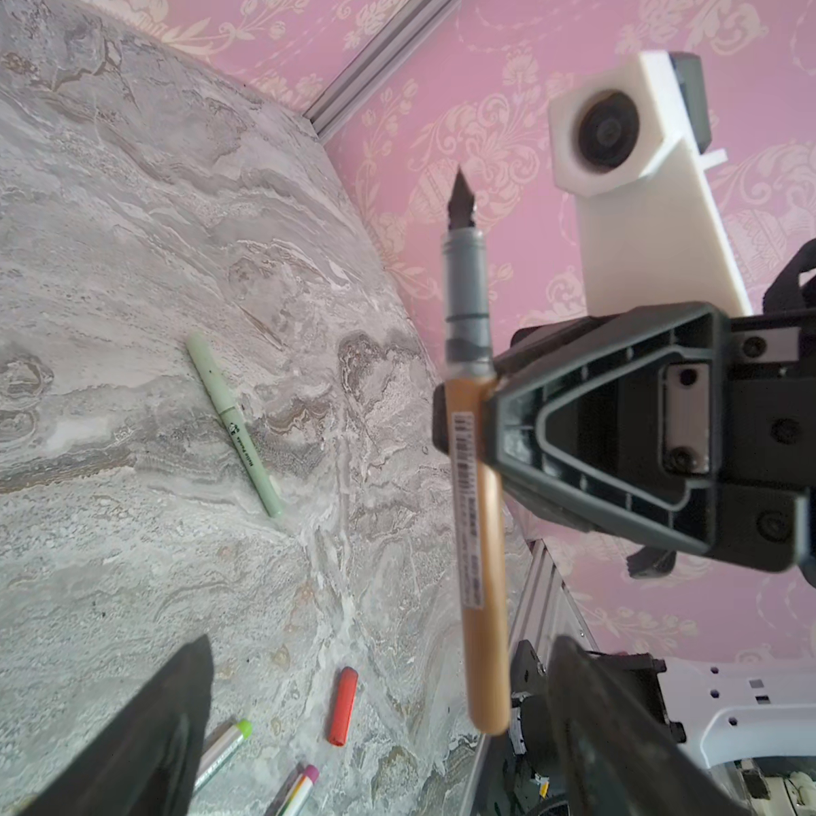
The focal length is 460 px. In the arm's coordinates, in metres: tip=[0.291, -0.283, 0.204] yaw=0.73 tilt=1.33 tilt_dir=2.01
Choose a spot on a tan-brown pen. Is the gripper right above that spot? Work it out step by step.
Tan-brown pen: at (469, 355)
Where the gripper would land: (24, 749)
Gap right in the picture ≈ -0.017 m (as if seen from straight overhead; perspective puts the point's pixel right of the landing spot)
Gap up in the picture ≈ 0.046 m
Picture right, in the arm's axes = (cos(yaw), sin(yaw)) = (cos(0.73), sin(0.73)) = (0.745, 0.667)
Picture up, in the arm's axes = (-sin(yaw), cos(yaw)) = (-0.667, 0.745)
Move = gap right × picture right + gap up × picture up = -0.017 × (0.745, 0.667) + 0.046 × (-0.667, 0.745) = (-0.043, 0.023) m
Goal = tip + move = (0.291, -0.283) + (-0.043, 0.023) = (0.248, -0.260) m
Distance to move = √((-0.043)² + 0.023²) = 0.049 m
Lined up (within 0.02 m)? 0.049 ≥ 0.02, so no
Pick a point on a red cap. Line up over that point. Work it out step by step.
Red cap: at (347, 687)
Where the gripper would land: (24, 749)
Gap right in the picture ≈ 0.179 m
Gap up in the picture ≈ 0.047 m
Picture right, in the arm's axes = (cos(yaw), sin(yaw)) = (cos(0.73), sin(0.73)) = (0.745, 0.667)
Picture up, in the arm's axes = (-sin(yaw), cos(yaw)) = (-0.667, 0.745)
Move = gap right × picture right + gap up × picture up = 0.179 × (0.745, 0.667) + 0.047 × (-0.667, 0.745) = (0.102, 0.154) m
Goal = tip + move = (0.291, -0.283) + (0.102, 0.154) = (0.393, -0.129) m
Distance to move = √(0.102² + 0.154²) = 0.185 m
Already lined up (within 0.02 m)? 0.185 ≥ 0.02, so no
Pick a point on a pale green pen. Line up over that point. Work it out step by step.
Pale green pen: at (202, 355)
Where the gripper would land: (24, 749)
Gap right in the picture ≈ 0.010 m
Gap up in the picture ≈ 0.222 m
Picture right, in the arm's axes = (cos(yaw), sin(yaw)) = (cos(0.73), sin(0.73)) = (0.745, 0.667)
Picture up, in the arm's axes = (-sin(yaw), cos(yaw)) = (-0.667, 0.745)
Move = gap right × picture right + gap up × picture up = 0.010 × (0.745, 0.667) + 0.222 × (-0.667, 0.745) = (-0.141, 0.172) m
Goal = tip + move = (0.291, -0.283) + (-0.141, 0.172) = (0.150, -0.111) m
Distance to move = √((-0.141)² + 0.172²) = 0.222 m
Already lined up (within 0.02 m)? 0.222 ≥ 0.02, so no
